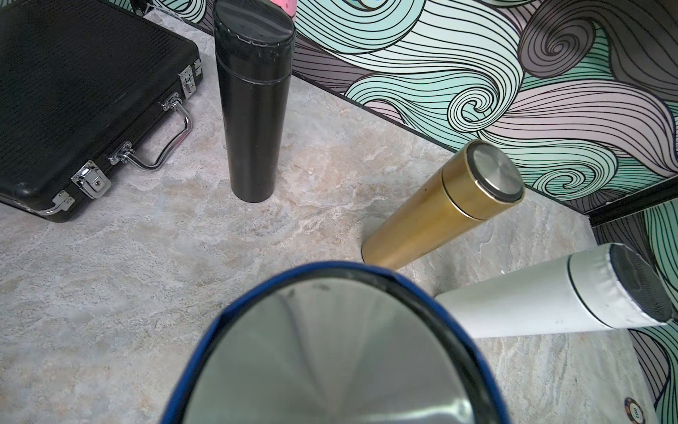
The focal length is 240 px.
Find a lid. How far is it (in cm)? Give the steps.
Location: (255, 31)
Edge pixels: (215, 40), (293, 40)
Apparent span = 293 - 215 = 78 px
Real span ≈ 6.0 cm
Distance = focal length × real span / apparent span = 240 × 6.0 / 78 = 18.5 cm
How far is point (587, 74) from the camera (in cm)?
43.2
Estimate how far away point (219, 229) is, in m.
0.333
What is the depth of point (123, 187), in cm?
31.7
